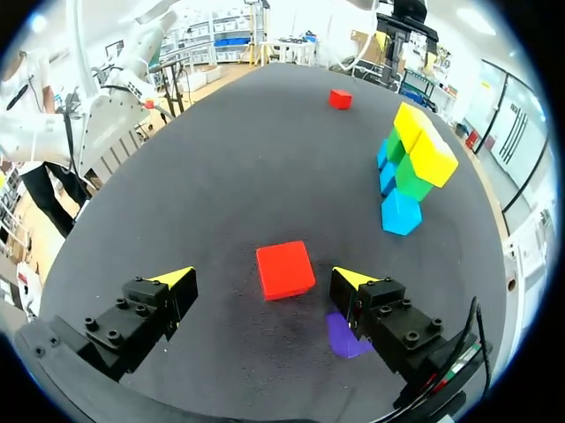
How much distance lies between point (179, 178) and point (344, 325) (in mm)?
206

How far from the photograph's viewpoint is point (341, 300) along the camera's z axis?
0.090 metres

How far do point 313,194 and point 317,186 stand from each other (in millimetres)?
12

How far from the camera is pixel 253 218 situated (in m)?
0.158

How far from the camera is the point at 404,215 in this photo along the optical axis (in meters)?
0.131

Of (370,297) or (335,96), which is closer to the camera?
(370,297)

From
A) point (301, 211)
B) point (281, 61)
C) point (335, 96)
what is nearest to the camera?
point (301, 211)

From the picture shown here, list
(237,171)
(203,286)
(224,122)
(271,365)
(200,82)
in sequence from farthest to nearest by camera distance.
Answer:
(200,82) → (224,122) → (237,171) → (203,286) → (271,365)

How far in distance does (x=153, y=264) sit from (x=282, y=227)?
0.115 metres

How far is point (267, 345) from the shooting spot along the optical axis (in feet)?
0.325

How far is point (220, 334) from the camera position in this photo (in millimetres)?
102

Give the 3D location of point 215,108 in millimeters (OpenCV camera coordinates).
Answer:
(-94, -167, 282)

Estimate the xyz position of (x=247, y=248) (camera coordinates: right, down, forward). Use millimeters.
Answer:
(-18, 34, 141)

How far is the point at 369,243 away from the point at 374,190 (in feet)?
0.219

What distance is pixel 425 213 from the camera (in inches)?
6.45

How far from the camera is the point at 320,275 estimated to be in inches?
5.10

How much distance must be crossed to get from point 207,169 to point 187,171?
0.91 inches

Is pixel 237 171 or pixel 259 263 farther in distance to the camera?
pixel 237 171

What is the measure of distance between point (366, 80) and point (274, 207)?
3.779 m

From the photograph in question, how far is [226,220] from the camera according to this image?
0.155m

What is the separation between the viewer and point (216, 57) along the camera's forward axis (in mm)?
3424

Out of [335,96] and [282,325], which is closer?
[282,325]

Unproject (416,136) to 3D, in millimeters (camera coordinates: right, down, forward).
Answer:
(124, -59, 114)
